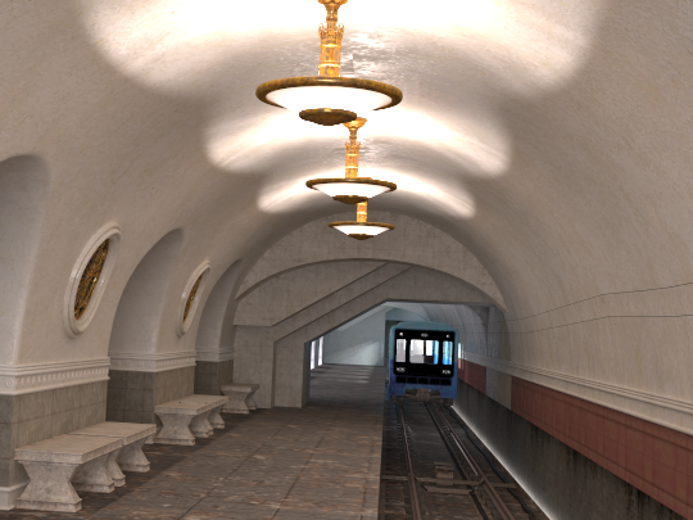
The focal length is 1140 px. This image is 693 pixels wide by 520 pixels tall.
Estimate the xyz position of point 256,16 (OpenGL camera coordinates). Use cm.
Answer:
(-66, 180, -831)

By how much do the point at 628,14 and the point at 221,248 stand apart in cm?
1191

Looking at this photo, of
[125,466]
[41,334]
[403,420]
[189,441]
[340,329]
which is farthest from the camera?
[340,329]

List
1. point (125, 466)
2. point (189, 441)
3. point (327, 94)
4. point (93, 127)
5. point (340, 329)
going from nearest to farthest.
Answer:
point (327, 94)
point (93, 127)
point (125, 466)
point (189, 441)
point (340, 329)

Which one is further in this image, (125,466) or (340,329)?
(340,329)

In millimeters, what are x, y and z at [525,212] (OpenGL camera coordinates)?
(2141, 579, -14037)

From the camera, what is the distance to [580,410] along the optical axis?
14.7 metres

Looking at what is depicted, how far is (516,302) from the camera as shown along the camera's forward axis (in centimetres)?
2014

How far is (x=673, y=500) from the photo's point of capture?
32.8ft

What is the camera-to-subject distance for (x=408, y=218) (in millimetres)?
22188

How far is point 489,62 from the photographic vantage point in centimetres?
896

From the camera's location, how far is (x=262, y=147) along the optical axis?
1330 cm

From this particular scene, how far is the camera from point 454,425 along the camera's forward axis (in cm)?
3543

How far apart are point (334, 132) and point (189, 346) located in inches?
239

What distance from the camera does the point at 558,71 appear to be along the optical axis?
824 cm

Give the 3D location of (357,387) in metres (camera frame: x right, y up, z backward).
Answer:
(0.30, -3.87, -35.10)

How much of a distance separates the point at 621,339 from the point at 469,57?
4179 mm

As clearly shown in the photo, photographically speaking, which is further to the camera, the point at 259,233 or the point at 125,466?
the point at 259,233

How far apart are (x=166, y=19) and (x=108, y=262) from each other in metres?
4.53

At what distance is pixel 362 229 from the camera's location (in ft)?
56.2

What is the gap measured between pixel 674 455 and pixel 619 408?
2.17m

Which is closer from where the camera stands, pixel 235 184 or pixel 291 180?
pixel 235 184

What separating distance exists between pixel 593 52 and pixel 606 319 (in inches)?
223
